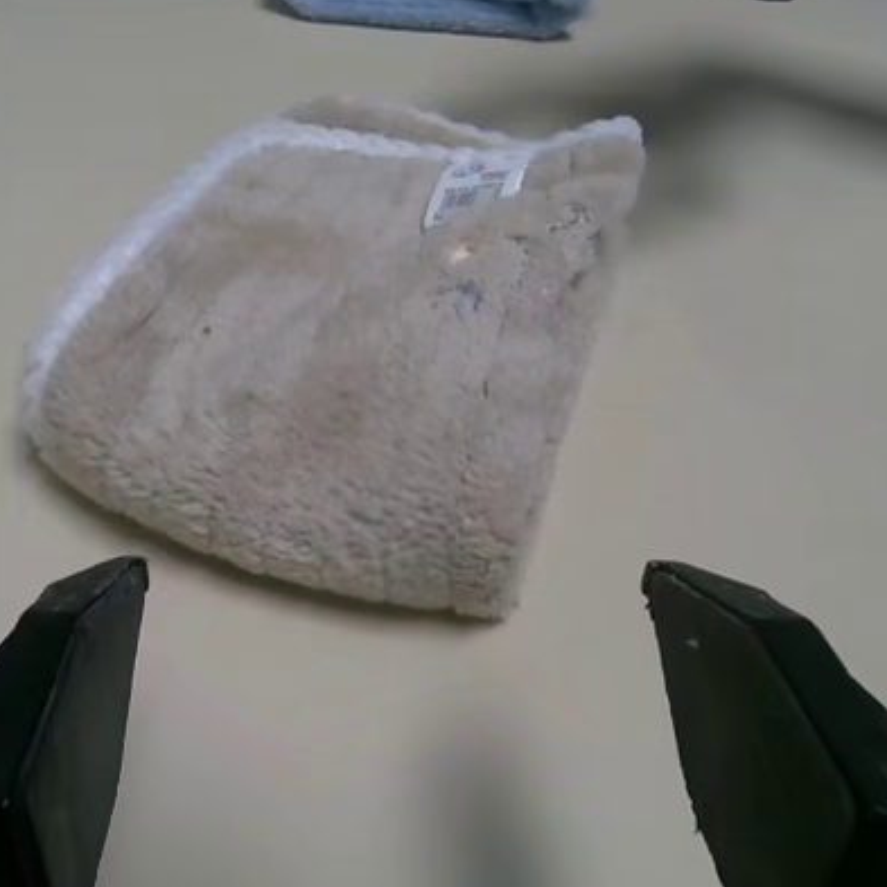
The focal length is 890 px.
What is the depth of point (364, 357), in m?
0.200
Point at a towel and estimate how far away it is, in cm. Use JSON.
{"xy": [344, 432], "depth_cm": 19.3}
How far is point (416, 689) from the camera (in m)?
0.191
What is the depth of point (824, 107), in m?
0.385
